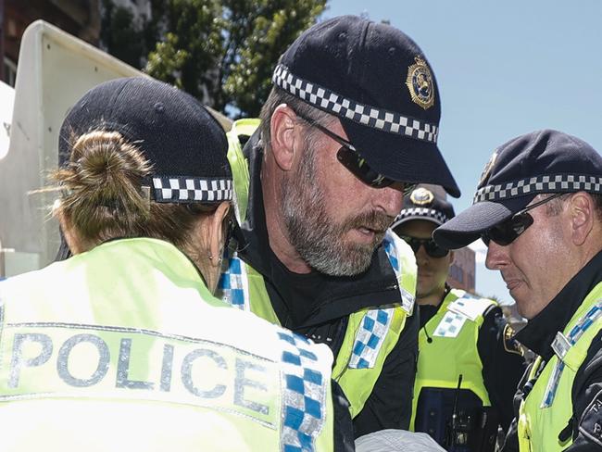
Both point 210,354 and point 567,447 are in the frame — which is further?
point 567,447

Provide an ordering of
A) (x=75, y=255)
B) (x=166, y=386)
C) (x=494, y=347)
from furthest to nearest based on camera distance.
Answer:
(x=494, y=347)
(x=75, y=255)
(x=166, y=386)

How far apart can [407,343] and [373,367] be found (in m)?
0.25

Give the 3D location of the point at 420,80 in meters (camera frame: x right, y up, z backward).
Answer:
(0.34, 0.42, -2.16)

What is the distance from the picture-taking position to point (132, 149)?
1419mm

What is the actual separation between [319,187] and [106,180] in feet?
3.29

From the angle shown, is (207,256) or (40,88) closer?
(207,256)

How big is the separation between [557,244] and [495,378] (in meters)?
1.39

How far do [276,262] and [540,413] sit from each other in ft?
3.10

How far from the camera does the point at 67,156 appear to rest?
4.95 ft

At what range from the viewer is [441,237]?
2.84m

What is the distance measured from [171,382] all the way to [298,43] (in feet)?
4.44

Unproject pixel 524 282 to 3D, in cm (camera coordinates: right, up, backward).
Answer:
(82, -21, -276)

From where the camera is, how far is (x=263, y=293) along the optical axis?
92.8 inches

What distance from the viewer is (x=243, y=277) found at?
7.61ft

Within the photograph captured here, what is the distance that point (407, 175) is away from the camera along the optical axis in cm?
212

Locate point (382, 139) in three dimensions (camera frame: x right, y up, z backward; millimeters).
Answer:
(233, 246, -2148)

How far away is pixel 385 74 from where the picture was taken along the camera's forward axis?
213 cm

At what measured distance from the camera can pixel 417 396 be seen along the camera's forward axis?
4000mm

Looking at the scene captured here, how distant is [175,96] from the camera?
153cm

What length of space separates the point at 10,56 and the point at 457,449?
927 cm

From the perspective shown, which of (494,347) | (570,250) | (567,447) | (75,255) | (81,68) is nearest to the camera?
(75,255)
